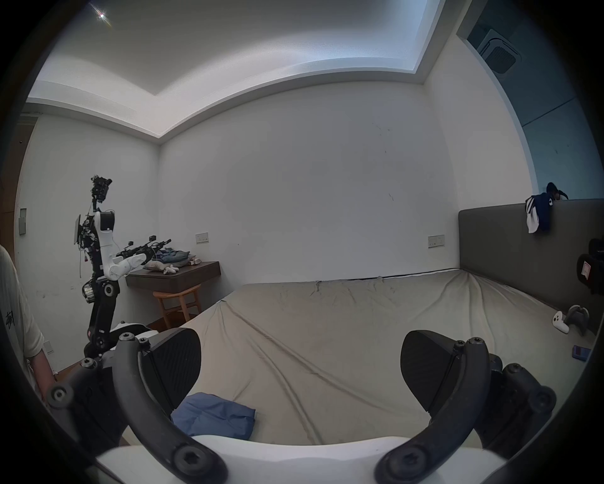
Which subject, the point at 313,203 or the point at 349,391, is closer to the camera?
the point at 349,391

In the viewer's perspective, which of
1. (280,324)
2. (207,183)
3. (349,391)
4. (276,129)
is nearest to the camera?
(349,391)

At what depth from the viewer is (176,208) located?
1.70 m

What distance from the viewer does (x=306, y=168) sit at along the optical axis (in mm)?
1408

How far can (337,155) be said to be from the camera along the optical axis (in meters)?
1.35

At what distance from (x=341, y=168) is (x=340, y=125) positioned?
0.41 metres

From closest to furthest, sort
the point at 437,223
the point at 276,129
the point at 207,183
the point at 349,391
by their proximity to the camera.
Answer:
the point at 349,391, the point at 437,223, the point at 276,129, the point at 207,183

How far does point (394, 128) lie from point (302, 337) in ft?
5.58

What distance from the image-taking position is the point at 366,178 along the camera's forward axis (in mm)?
1328

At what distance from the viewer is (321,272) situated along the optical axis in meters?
1.47

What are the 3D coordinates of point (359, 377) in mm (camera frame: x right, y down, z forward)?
(173, 407, 423)

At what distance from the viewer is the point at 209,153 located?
61.52 inches

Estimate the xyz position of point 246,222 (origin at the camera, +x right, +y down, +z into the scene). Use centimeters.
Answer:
(-50.3, -18.1, 155.0)

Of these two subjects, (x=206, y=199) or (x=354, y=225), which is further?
(x=206, y=199)

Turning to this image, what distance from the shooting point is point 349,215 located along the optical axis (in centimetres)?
138.3

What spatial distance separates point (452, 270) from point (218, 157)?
7.911ft

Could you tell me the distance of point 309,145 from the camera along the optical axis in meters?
1.38

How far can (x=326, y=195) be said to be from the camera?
1402 millimetres

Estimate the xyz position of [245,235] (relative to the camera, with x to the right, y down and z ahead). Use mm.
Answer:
(-515, -63, 1564)

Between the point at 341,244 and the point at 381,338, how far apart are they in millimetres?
892

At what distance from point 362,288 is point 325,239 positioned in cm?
48.4

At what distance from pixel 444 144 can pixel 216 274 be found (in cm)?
249.5

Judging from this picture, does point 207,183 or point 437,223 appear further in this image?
point 207,183
